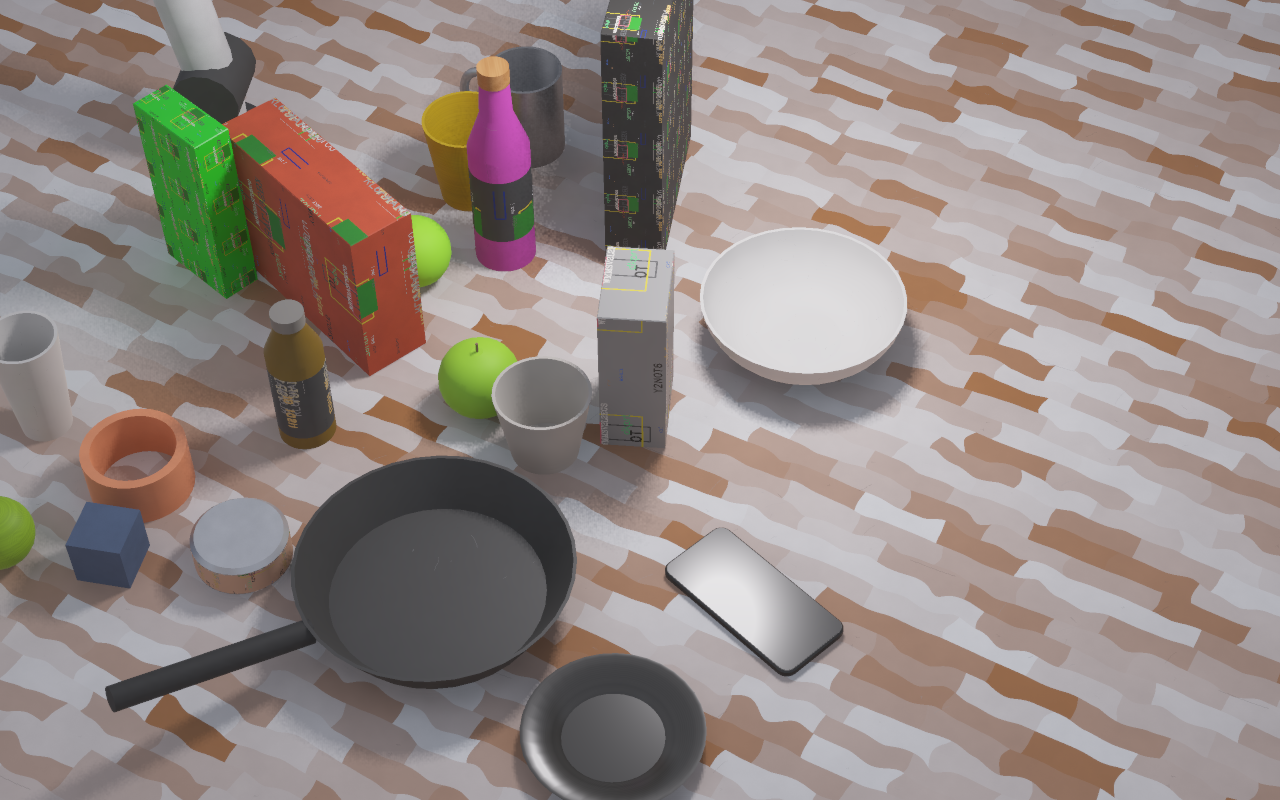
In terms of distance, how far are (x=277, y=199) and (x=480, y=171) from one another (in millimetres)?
192

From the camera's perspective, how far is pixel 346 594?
69.57 inches

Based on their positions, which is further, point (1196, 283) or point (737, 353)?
point (1196, 283)

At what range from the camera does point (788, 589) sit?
1763 mm

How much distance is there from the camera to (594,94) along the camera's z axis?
7.293 feet

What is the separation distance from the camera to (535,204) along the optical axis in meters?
2.10

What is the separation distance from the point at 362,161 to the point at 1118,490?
2.771 ft

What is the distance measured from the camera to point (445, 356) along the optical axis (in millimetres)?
1883

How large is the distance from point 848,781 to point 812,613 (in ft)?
0.53

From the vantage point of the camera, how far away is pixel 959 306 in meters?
2.00

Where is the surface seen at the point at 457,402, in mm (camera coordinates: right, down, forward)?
(-165, 2, 1870)

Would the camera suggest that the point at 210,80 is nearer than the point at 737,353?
No

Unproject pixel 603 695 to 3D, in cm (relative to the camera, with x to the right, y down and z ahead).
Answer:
(-3.0, 24.2, 169.6)

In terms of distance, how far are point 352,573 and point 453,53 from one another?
72.3cm

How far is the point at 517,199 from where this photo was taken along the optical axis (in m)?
1.98

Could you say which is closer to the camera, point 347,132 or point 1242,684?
point 1242,684

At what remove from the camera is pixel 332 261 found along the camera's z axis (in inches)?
73.66

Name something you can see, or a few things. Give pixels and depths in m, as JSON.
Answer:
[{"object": "cup", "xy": [34, 374], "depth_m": 1.818}]
